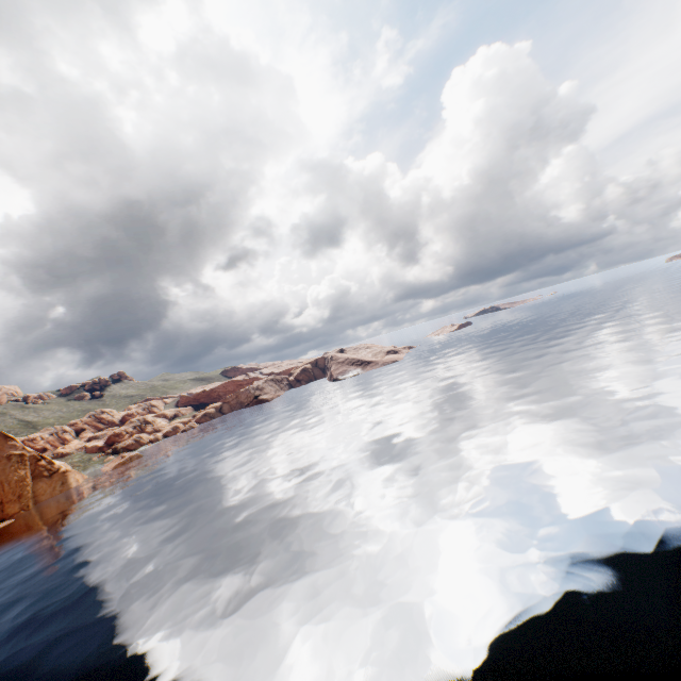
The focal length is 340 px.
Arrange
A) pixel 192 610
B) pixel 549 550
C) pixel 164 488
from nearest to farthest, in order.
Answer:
pixel 549 550 < pixel 192 610 < pixel 164 488

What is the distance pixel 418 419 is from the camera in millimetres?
53594

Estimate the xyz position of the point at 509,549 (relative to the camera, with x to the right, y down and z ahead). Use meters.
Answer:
(10.74, 13.32, 21.69)

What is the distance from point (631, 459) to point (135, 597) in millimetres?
42444

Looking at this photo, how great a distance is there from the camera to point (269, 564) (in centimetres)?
2780

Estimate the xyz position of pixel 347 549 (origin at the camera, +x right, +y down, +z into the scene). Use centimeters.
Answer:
(54, 1638, 2667)

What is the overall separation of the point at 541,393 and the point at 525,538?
31.7m

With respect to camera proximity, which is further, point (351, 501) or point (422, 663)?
point (351, 501)

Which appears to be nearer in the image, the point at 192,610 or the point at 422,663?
the point at 422,663

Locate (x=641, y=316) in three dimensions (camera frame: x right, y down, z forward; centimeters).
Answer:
(7040, -561, 7975)

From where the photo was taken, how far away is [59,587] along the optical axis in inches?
1364

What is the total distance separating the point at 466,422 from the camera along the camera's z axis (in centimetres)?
4594

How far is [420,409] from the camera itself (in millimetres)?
59031

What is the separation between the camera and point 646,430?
30.7 meters

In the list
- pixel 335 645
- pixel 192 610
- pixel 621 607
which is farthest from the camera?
pixel 192 610

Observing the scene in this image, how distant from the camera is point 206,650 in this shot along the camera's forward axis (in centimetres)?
2097

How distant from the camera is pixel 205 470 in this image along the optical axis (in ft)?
202

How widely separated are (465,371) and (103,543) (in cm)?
7047

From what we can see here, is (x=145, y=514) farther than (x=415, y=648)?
Yes

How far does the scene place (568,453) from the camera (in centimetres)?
3067

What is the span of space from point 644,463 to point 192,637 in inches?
1369

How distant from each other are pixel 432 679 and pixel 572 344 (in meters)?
74.8

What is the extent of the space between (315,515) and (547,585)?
68.0ft
